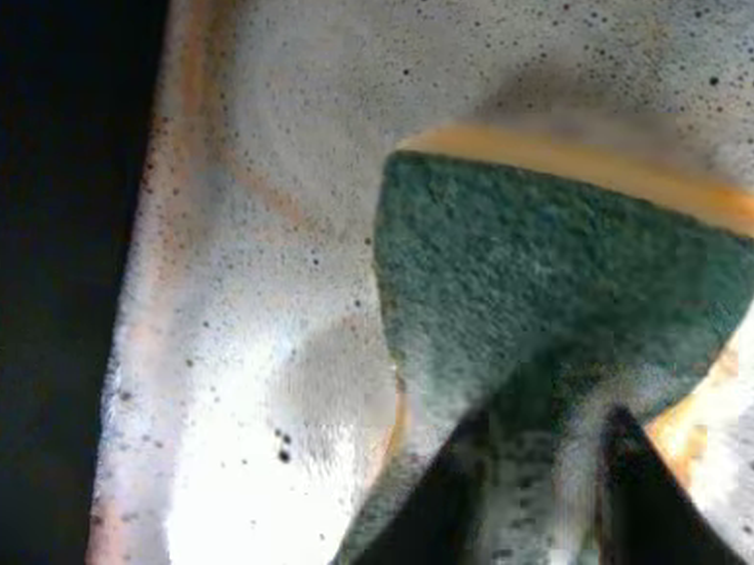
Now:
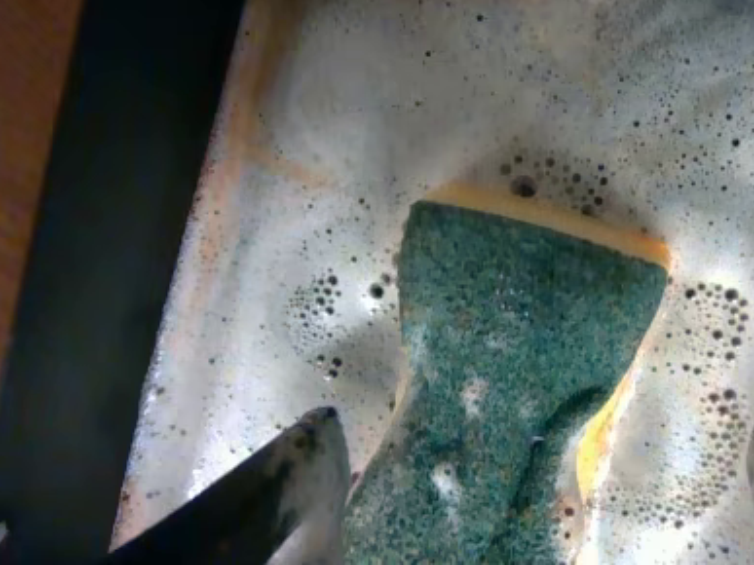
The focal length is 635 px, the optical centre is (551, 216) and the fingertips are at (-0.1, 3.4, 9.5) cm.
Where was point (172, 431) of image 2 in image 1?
[145, 443]
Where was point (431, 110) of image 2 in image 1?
[430, 79]
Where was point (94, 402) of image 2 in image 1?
[40, 417]
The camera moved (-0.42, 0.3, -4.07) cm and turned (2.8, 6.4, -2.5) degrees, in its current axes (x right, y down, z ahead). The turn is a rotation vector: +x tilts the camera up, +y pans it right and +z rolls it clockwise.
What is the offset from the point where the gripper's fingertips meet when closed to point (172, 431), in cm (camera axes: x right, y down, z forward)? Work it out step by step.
In image 1: (145, 443)
Lens distortion: small
Corrected for the turn = (145, 443) rotated by (-2.8, -6.4, 2.5) degrees = (16, 478)
Shift in x = 16 - 172 = -156 px
Pixels from centre = 16 - 551 = -535 px
Depth = (focal length * move right - pixels from centre * move ahead) / shift = (635 * (-0.42) - (-535) * (-4.07)) / (-156) = (-266.7 - 2177.45) / (-156) = -2444.15 / (-156) = 15.7 cm
Right of the camera ~ -9.5 cm
Down from the camera ~ 5.4 cm
From the fingertips = (right, down, depth) - fingertips = (-9.5, 5.4, 15.7) - (-0.1, 3.4, 9.5) = (-9.4, 2.0, 6.2) cm
Is that point where the fingertips would close? no
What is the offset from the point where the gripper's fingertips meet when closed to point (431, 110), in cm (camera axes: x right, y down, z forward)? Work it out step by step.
In image 1: (430, 79)
Lens distortion: small
Corrected for the turn = (430, 79) rotated by (-2.8, -6.4, 2.5) degrees = (362, 101)
Shift in x = 362 - 431 = -69 px
Pixels from centre = 362 - 551 = -189 px
Depth = (focal length * move right - pixels from centre * move ahead) / shift = (635 * (-0.42) - (-189) * (-4.07)) / (-69) = (-266.7 - 769.23) / (-69) = -1035.93 / (-69) = 15.0 cm
Right of the camera = (x - centre x) * depth / focal length = (431 - 551) * 15.0 / 635 = -2.8 cm
Down from the camera = (y - centre y) * depth / focal length = (110 - 216) * 15.0 / 635 = -2.5 cm
From the fingertips = (right, down, depth) - fingertips = (-2.8, -2.5, 15.0) - (-0.1, 3.4, 9.5) = (-2.7, -5.9, 5.5) cm
Is that point where the fingertips would close? no
